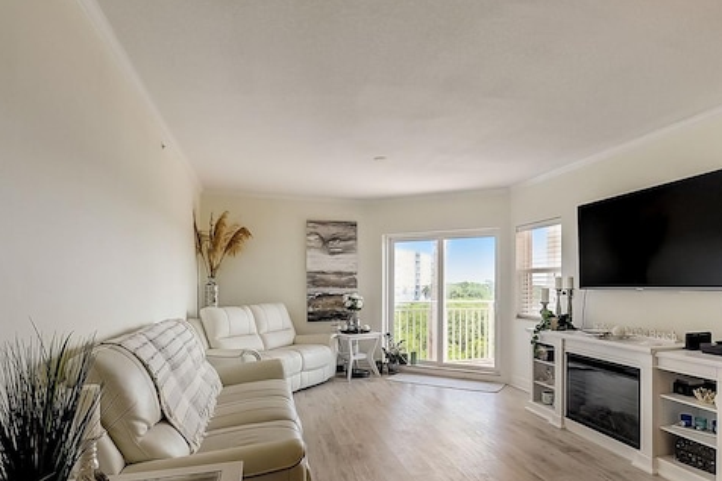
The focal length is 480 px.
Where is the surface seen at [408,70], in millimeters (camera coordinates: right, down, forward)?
(271, -922, 2640)

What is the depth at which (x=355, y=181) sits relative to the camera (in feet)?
18.1

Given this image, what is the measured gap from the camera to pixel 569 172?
182 inches

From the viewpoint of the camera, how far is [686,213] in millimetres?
3097

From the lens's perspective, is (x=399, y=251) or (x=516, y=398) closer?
(x=516, y=398)

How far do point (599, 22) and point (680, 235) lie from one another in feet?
6.01

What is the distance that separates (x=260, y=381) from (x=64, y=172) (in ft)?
6.90

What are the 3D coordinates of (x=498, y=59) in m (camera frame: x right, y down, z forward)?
(0.72, -0.93, 2.47)

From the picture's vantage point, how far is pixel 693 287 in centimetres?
303

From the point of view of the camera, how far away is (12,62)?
60.8 inches

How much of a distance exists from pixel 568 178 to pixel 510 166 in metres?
0.59

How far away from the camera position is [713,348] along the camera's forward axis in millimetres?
2664

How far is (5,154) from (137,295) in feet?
5.55

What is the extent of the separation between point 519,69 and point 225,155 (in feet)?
9.50

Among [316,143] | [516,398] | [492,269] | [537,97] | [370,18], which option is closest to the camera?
[370,18]

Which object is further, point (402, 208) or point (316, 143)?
point (402, 208)

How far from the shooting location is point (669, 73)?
8.38ft

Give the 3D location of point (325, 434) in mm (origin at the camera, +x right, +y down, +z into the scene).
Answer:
(-282, 1595, 3852)

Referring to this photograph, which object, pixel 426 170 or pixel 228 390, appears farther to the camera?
pixel 426 170

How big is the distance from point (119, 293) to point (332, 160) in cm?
243

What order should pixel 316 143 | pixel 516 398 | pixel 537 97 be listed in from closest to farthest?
pixel 537 97 → pixel 316 143 → pixel 516 398

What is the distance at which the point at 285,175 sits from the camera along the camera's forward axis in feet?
17.5

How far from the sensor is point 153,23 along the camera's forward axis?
2.28m
